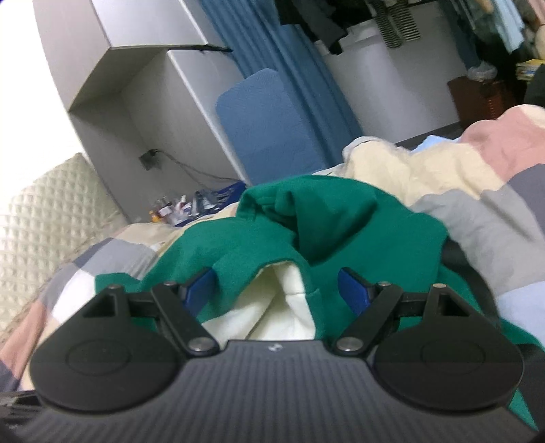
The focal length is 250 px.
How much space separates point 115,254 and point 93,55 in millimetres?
816

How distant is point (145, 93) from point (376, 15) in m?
1.388

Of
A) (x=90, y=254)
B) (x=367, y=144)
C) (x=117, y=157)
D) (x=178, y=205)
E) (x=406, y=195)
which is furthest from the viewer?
(x=178, y=205)

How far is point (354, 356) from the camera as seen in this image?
0.169ft

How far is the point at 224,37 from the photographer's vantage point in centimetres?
150.7

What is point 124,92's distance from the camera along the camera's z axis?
43.28 inches

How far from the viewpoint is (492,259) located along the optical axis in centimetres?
15.3

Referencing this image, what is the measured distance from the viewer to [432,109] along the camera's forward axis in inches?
59.30

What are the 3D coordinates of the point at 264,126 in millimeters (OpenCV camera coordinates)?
(-57, -403, 1097)

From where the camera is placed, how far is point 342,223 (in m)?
0.203

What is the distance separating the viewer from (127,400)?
3.3 cm

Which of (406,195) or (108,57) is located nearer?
(406,195)

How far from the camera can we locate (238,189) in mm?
1245

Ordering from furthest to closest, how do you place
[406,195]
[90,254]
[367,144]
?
[90,254] → [367,144] → [406,195]

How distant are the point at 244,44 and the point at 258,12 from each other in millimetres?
274

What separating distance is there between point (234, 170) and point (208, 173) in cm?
15.5

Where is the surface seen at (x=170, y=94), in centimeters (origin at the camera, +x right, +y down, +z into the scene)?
(-52.8, -59.9, 108.2)

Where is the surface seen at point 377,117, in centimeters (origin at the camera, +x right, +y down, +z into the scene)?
(74.0, -72.5, 168.1)

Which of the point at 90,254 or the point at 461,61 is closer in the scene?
the point at 90,254

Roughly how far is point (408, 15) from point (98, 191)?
1733 mm

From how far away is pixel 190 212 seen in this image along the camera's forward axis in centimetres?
120.9

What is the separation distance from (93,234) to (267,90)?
3.141 feet

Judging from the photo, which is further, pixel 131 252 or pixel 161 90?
pixel 161 90
